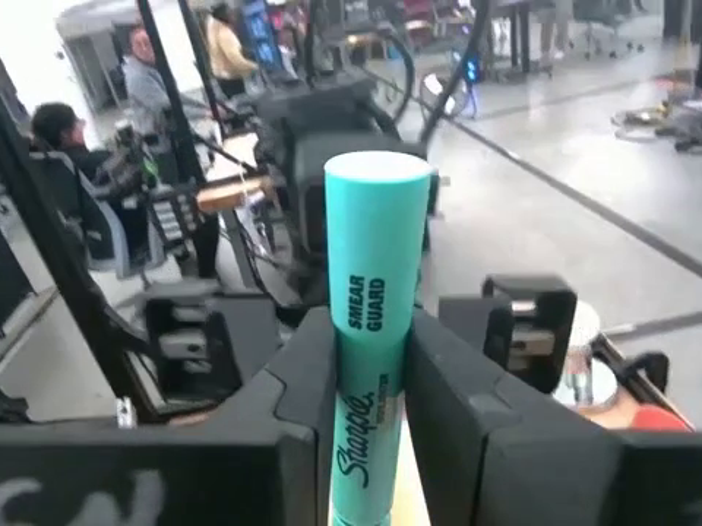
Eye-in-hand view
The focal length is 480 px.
- Quick one: depth of the teal marker at <369, 383>, in mm?
= 98
- Compare point <433, 427> with point <500, 190>: which one is closer to the camera?
= point <433, 427>
- Depth reading at point <663, 301>, in mm?
= 2116
